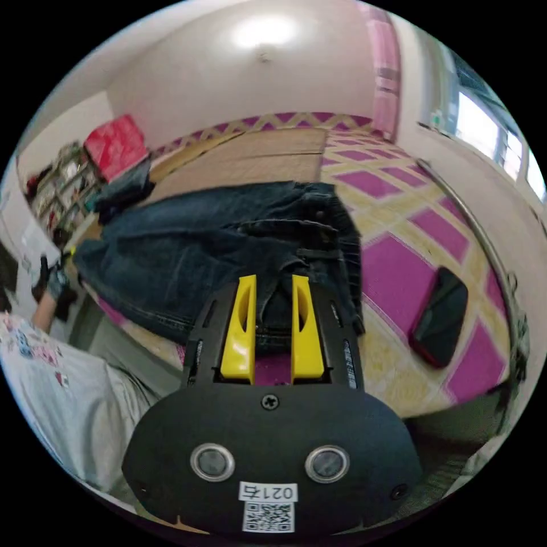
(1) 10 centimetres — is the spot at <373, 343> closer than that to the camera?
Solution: No
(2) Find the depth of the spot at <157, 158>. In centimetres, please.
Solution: 199.4 centimetres
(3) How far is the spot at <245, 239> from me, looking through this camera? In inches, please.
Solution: 12.1 inches
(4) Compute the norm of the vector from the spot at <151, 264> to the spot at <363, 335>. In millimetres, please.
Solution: 471 millimetres
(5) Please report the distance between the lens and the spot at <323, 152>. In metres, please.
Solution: 0.691 metres
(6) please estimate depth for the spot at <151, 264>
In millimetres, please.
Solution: 330 millimetres
